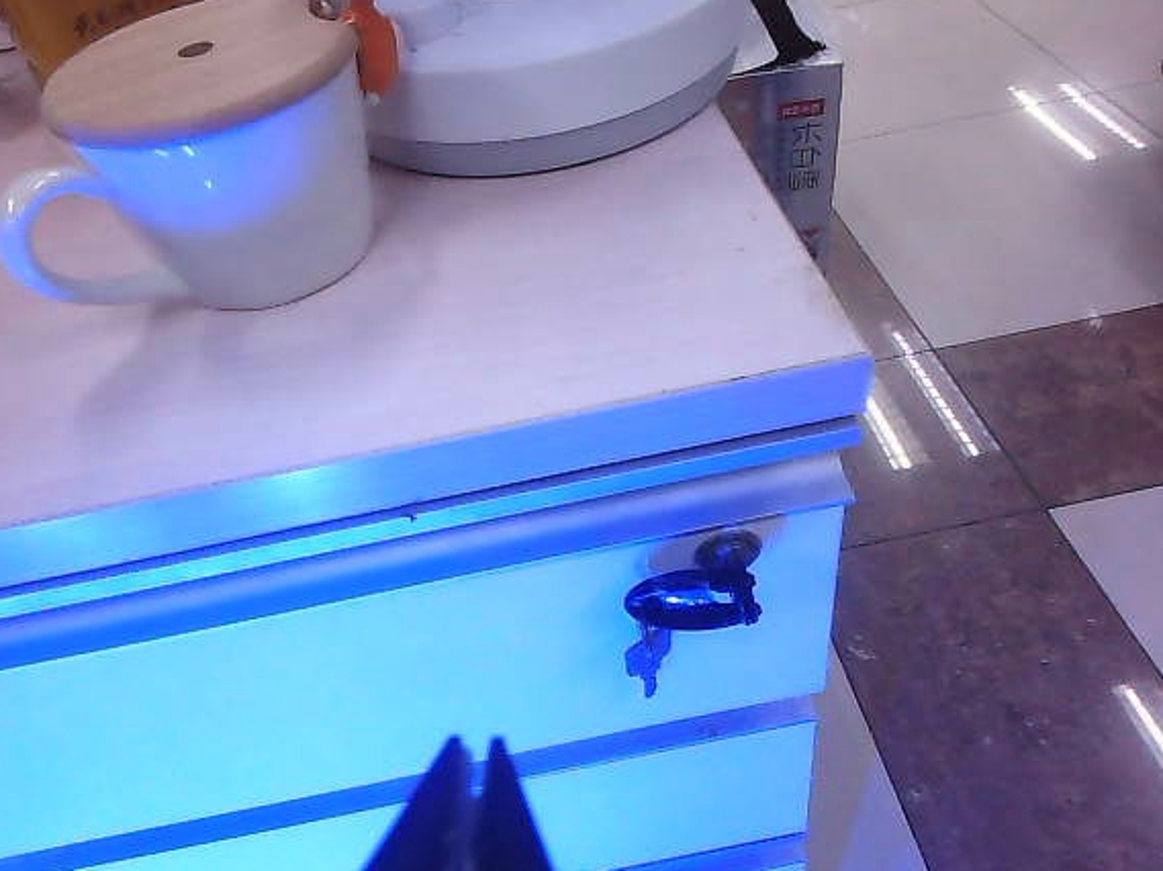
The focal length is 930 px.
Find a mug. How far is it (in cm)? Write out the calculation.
Pixel: (250, 211)
Edge pixels: (9, 268), (367, 168)
Apparent span = sqrt((367 - 9)**2 + (268 - 168)**2) = 372 px
Actual span ~ 11.8 cm
Depth = focal length * actual span / apparent span = 930 * 11.8 / 372 = 29.5 cm
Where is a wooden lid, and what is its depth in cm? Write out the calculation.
Pixel: (209, 66)
Edge pixels: (43, 115), (344, 24)
Apparent span = sqrt((344 - 43)**2 + (115 - 24)**2) = 314 px
Actual span ~ 9.8 cm
Depth = focal length * actual span / apparent span = 930 * 9.8 / 314 = 29.0 cm
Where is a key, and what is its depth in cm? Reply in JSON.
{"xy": [644, 655], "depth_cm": 34.6}
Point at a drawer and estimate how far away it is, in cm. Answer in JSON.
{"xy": [732, 792], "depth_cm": 47.0}
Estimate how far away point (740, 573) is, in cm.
31.6
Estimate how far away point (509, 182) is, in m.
0.380
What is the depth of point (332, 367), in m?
0.310
